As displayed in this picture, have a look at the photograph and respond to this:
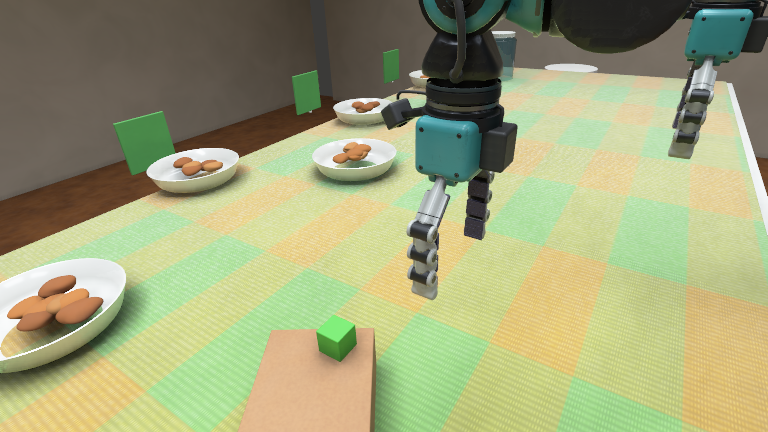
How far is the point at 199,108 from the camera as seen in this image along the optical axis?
4.203 m

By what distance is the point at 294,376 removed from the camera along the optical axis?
1.727ft

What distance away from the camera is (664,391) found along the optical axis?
0.574 meters

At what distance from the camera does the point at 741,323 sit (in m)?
0.679

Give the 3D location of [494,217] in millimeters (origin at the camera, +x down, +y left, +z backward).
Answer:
(4, -270, -1010)

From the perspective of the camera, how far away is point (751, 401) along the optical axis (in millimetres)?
556

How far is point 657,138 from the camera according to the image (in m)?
1.447

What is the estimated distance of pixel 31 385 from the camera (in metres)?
0.622

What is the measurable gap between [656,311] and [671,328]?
0.040 m

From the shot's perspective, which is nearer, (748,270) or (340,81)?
(748,270)

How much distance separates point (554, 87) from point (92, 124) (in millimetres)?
3557

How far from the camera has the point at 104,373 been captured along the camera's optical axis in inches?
25.06

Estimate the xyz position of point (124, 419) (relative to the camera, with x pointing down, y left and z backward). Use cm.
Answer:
(28.0, 35.6, -56.7)

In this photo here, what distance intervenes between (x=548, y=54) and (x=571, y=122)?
2.501 meters

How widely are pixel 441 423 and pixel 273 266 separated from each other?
1.558 ft

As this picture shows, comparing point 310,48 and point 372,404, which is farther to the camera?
point 310,48

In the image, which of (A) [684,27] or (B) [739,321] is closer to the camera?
(B) [739,321]

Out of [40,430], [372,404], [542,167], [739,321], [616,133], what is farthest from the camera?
[616,133]

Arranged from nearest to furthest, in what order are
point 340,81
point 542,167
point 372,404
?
point 372,404 → point 542,167 → point 340,81

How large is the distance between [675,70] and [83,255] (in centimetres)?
403.6

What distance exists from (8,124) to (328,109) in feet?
9.591

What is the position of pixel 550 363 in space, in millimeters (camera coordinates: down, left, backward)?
(223, -251, -623)

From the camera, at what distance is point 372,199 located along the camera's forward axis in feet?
3.665
